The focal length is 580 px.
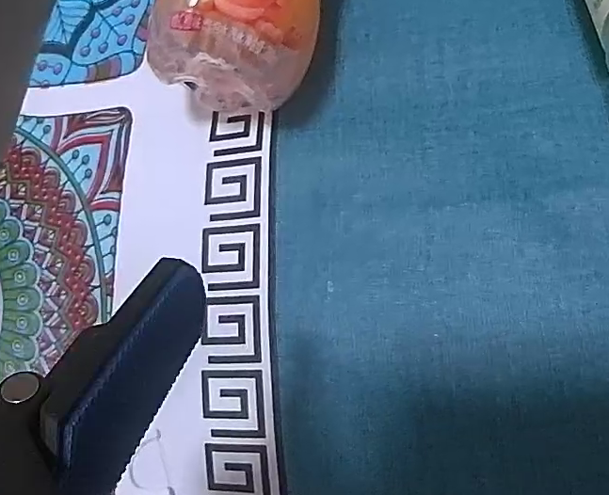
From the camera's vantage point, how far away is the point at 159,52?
156mm

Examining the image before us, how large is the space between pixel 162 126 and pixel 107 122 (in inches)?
0.95

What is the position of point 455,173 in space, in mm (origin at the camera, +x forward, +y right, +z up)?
(160, 43, 21)

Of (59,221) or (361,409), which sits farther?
(59,221)

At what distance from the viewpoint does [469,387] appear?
14.5 cm

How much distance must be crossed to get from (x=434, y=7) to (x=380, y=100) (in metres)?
0.039

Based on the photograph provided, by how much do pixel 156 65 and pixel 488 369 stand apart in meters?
0.125

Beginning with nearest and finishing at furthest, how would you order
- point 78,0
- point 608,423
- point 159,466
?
point 608,423 < point 159,466 < point 78,0

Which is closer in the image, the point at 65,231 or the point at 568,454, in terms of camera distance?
the point at 568,454

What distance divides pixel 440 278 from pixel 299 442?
6.0 cm

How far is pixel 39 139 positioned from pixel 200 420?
120 mm

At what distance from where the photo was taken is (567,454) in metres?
0.133

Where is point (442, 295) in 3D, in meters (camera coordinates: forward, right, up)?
(0.153, 0.036, -0.013)

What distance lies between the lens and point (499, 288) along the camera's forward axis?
14.9 centimetres

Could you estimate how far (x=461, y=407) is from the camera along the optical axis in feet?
0.473

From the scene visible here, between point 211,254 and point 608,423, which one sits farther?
point 211,254

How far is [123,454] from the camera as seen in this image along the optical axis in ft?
0.290

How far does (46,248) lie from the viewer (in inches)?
7.58

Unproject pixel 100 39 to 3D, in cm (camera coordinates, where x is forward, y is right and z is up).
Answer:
(21.4, -8.6, 7.7)

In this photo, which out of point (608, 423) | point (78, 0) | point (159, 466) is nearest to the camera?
point (608, 423)

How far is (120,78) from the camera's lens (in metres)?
0.205

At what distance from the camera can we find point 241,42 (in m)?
0.146
